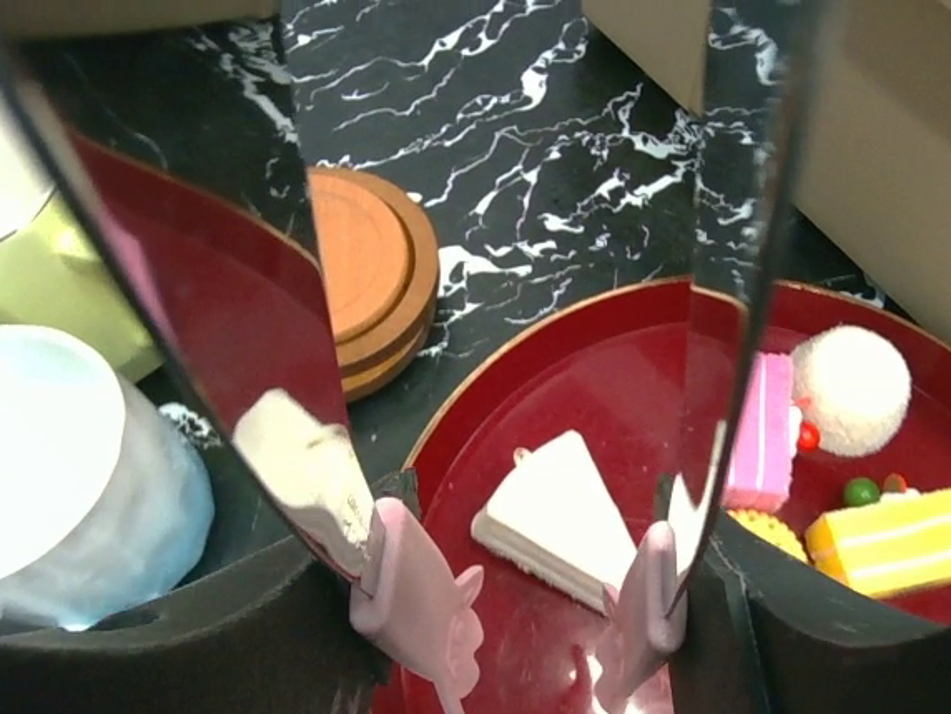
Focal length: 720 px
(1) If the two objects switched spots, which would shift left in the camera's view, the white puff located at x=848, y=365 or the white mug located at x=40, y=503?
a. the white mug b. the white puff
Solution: b
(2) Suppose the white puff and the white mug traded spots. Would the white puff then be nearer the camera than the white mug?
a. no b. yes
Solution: b
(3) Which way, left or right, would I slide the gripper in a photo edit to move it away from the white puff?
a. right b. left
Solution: b
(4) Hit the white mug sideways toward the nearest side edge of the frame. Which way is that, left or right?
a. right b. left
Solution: b
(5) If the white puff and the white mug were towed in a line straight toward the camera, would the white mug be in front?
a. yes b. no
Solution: a
